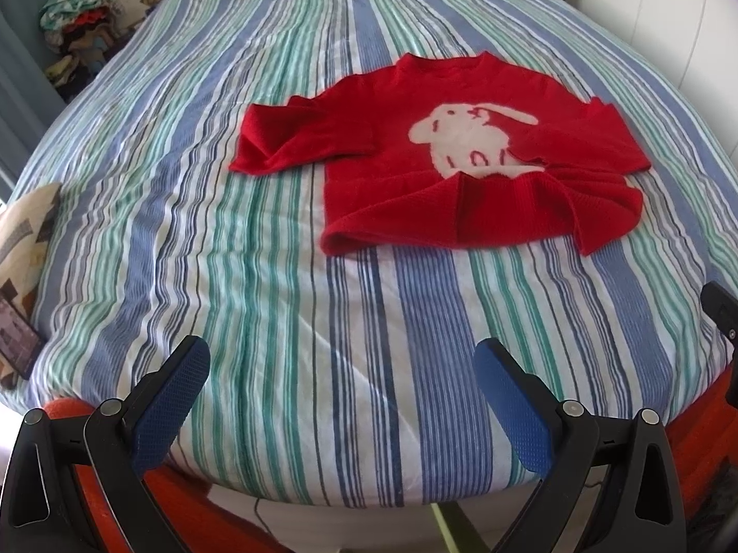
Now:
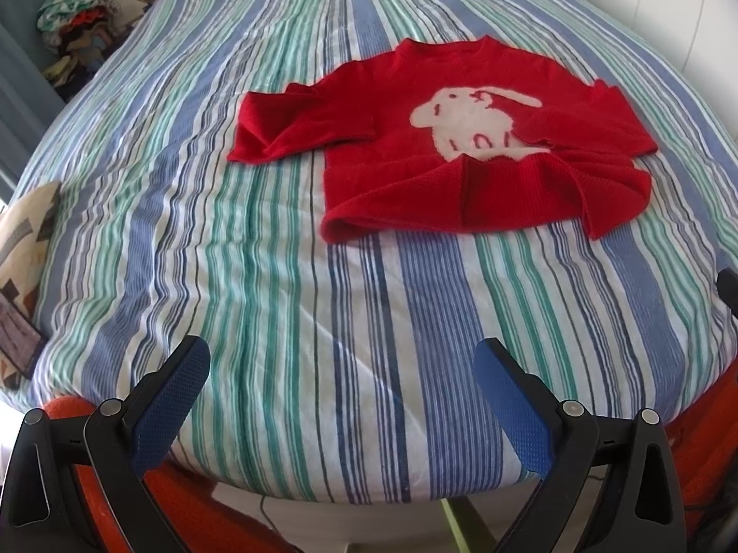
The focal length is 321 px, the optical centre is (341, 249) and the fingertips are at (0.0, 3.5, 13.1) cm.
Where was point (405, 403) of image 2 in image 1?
[400, 411]
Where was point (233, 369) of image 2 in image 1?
[233, 375]
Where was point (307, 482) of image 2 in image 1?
[304, 485]
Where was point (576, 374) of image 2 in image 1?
[565, 386]
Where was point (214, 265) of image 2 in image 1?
[215, 273]
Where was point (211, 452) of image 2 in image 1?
[210, 455]
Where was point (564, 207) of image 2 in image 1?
[557, 224]
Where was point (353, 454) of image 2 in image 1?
[349, 459]
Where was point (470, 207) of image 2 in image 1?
[465, 224]
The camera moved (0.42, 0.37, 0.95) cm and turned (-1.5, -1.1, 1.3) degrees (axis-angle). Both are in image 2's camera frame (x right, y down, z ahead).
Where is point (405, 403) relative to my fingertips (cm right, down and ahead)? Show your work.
Match in image 1: (400, 411)
Lens distortion: too large to triangulate
Depth ≈ 19.8 cm
Right of the camera ≈ 4.4 cm
Down from the camera ≈ 10.5 cm
From the fingertips = (right, down, depth) − fingertips = (4.4, 10.5, 19.8) − (0.0, 3.5, 13.1) = (4.4, 7.0, 6.7) cm
Between the fingers? no
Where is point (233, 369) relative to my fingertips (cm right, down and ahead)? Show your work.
Match in image 1: (233, 375)
Lens distortion: too large to triangulate
Depth ≈ 23.2 cm
Right of the camera ≈ -8.5 cm
Down from the camera ≈ 9.5 cm
From the fingertips = (right, down, depth) − fingertips = (-8.5, 9.5, 23.2) − (0.0, 3.5, 13.1) = (-8.5, 6.0, 10.1) cm
Between the fingers? no
